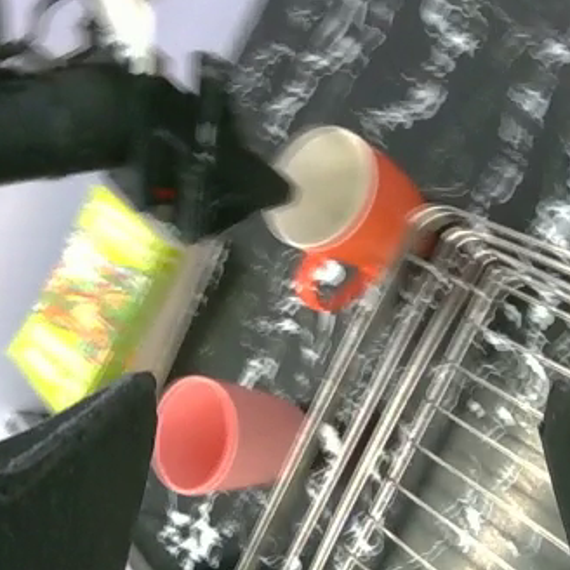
1. Suppose a robot drags the dish rack seen at [407, 556] a little to the right. Relative to the image, is that away from the centre or toward the centre?
away from the centre
2. To fix the centring error on the dish rack seen at [407, 556], should the camera be rotated left or right?
right
